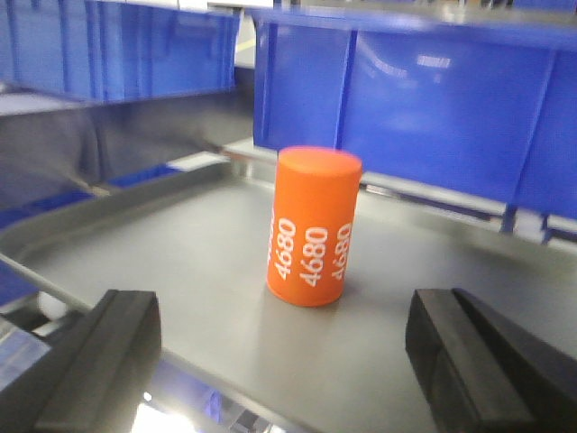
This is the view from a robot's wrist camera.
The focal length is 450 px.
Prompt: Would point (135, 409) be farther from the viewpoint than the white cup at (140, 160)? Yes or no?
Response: Not found

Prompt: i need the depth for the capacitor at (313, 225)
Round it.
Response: 24 centimetres

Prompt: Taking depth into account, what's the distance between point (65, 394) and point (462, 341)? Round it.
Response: 7 centimetres

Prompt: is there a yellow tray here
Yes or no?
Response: No

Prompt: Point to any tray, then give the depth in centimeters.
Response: (180, 262), 29 centimetres

